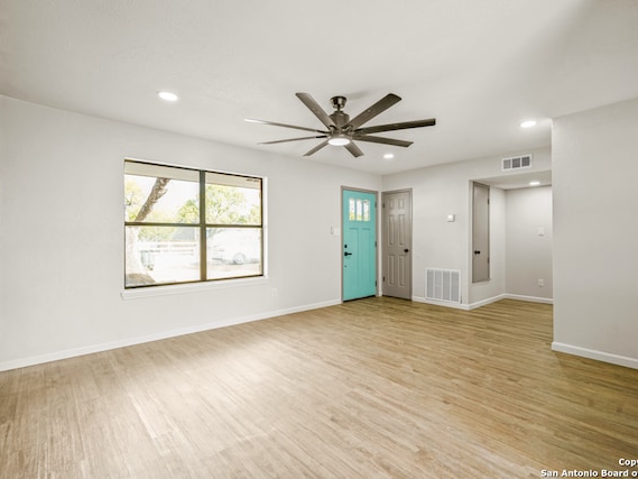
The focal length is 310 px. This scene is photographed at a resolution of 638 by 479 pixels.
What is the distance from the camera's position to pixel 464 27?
199 centimetres

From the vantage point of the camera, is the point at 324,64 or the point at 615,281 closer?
the point at 324,64

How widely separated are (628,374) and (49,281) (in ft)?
19.3

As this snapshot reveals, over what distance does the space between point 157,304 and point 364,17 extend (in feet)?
12.7

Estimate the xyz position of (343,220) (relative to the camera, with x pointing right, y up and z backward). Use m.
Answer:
(0.51, 0.38, -6.12)

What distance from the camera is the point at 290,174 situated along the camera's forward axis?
5340 millimetres

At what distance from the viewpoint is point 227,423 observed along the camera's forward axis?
7.22 ft

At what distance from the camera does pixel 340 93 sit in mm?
2925

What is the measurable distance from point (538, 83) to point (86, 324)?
17.2ft

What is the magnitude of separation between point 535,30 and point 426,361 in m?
2.92

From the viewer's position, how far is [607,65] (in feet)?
7.81

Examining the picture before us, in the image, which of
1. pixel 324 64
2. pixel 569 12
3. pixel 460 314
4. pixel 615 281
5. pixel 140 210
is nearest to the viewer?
pixel 569 12

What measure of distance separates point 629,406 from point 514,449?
4.08 ft

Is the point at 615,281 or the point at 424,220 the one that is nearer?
the point at 615,281

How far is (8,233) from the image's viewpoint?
10.5 feet

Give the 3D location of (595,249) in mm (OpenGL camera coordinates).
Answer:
(2979, -109, -3160)

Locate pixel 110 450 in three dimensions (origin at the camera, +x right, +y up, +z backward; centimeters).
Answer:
(-127, -129, -196)

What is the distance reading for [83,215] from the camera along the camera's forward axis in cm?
359

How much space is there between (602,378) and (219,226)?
474 cm

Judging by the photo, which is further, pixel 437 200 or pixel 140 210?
pixel 437 200

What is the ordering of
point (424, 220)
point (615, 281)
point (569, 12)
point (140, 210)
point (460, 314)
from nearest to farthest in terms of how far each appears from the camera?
1. point (569, 12)
2. point (615, 281)
3. point (140, 210)
4. point (460, 314)
5. point (424, 220)

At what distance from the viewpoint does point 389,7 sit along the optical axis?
1.85 meters

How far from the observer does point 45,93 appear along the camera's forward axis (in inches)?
122
